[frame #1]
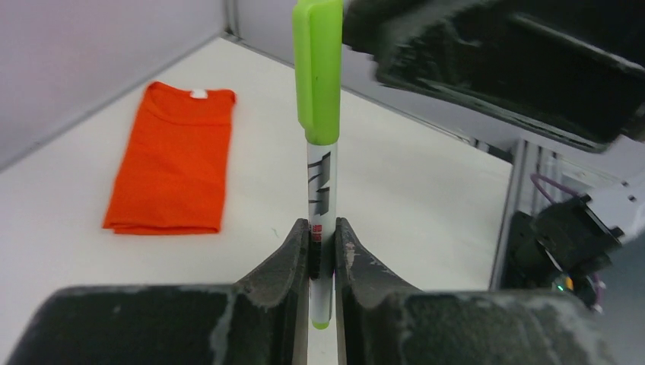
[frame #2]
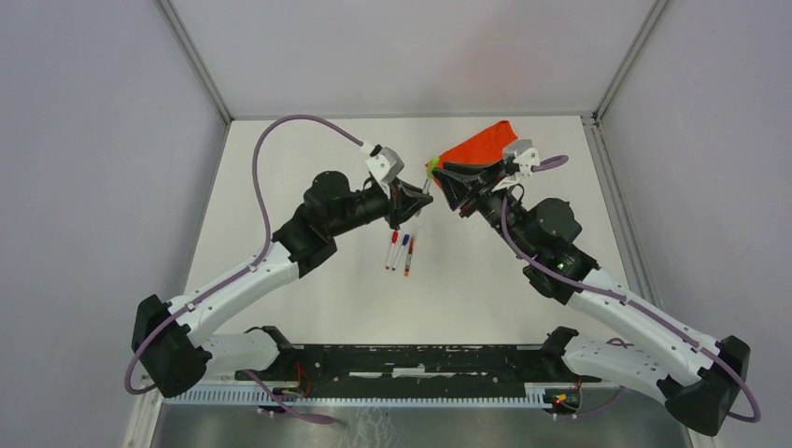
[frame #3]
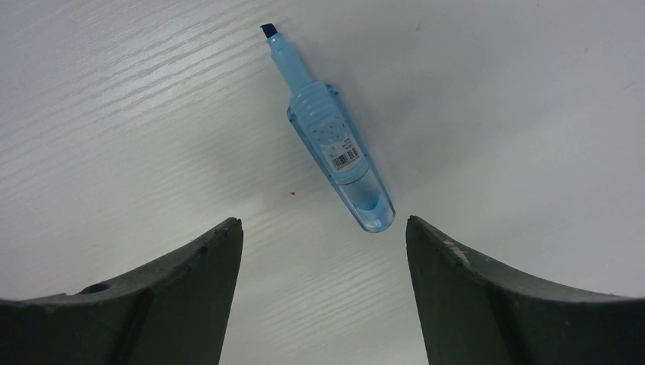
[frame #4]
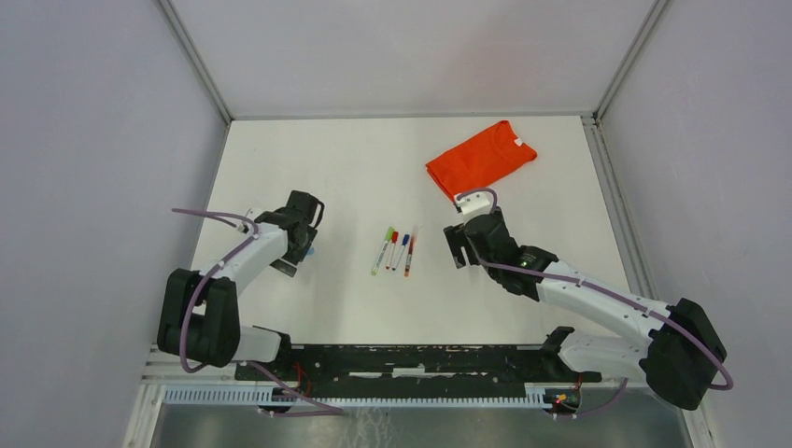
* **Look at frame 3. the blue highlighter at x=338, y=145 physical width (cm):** 3
